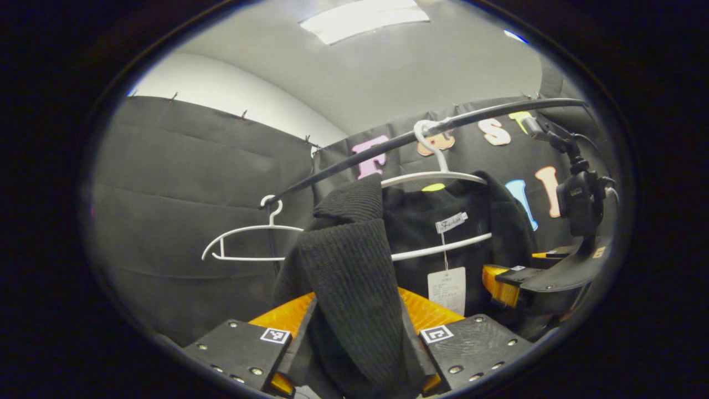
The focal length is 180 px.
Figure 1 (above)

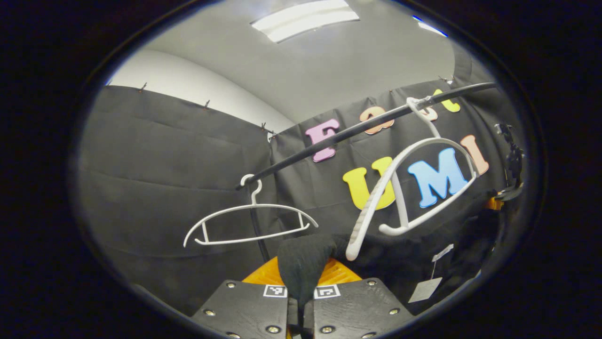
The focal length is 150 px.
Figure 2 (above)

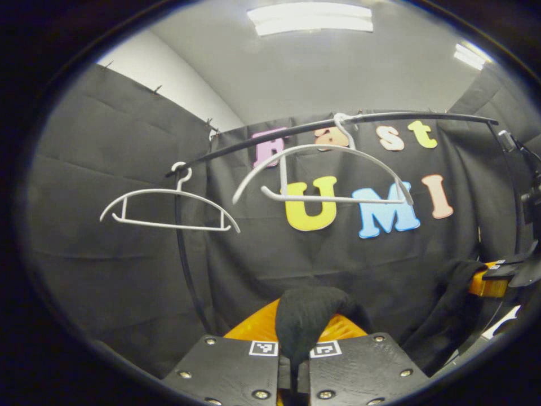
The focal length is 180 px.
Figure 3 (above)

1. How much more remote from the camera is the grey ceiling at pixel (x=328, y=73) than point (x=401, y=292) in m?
1.127 metres, approximately.
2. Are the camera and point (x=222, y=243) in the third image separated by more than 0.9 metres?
Yep
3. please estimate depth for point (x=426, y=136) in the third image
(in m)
0.784 metres.
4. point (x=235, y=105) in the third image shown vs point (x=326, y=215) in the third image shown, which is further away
point (x=235, y=105) in the third image shown
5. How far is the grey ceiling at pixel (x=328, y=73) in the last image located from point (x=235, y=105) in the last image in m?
Close to 1.591 metres.
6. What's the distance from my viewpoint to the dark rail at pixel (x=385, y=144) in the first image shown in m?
Roughly 0.285 metres from the viewpoint.
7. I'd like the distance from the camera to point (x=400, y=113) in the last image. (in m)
Roughly 0.276 metres from the viewpoint.
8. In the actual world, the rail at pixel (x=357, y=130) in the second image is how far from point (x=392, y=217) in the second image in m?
They're about 0.753 metres apart.
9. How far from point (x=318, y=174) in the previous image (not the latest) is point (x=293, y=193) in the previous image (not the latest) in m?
The distance is about 0.260 metres.
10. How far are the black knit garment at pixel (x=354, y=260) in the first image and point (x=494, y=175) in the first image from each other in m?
That's roughly 1.037 metres.
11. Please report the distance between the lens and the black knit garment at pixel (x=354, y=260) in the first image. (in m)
Around 0.089 metres.
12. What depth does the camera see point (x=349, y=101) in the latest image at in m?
Roughly 2.171 metres from the viewpoint.
